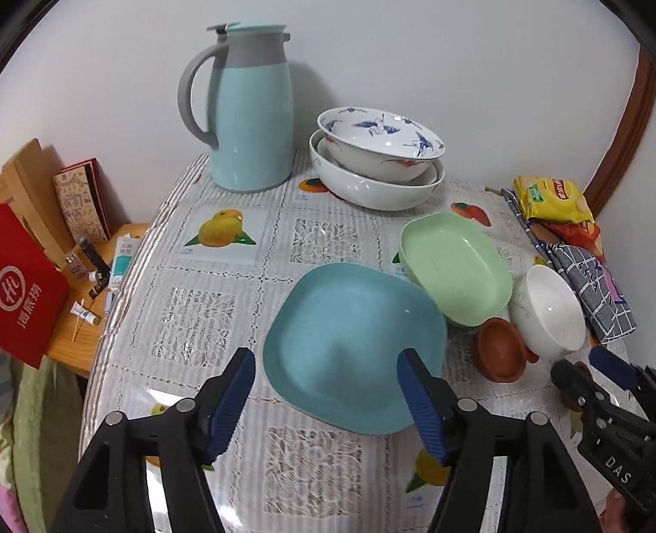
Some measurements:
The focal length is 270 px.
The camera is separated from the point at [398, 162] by 11.1 inches.
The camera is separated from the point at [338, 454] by 6.7 inches.
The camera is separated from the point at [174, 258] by 10.5 inches.
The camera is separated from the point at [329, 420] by 6.4 inches.
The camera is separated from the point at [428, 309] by 8.8 inches.
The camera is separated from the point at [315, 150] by 12.2 inches.
